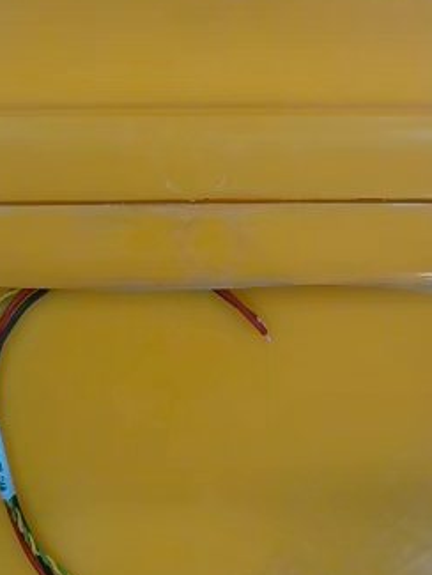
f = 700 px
(1) Check: the surface at <186, 406> nearer than 10 cm to camera? Format: JSON
Solution: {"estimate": false}
(2) Please report the distance between the lens and the surface at <54, 409>. [centimetres] Format: JSON
Solution: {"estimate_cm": 20.0}
(3) Assess if the surface at <137, 9> is at a larger distance from the camera than the surface at <363, 452>. Format: JSON
Solution: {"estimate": false}
(4) Which is closer: the surface at <397, 234>, the surface at <186, 559>? Format: JSON
Solution: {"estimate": "surface at <397, 234>"}
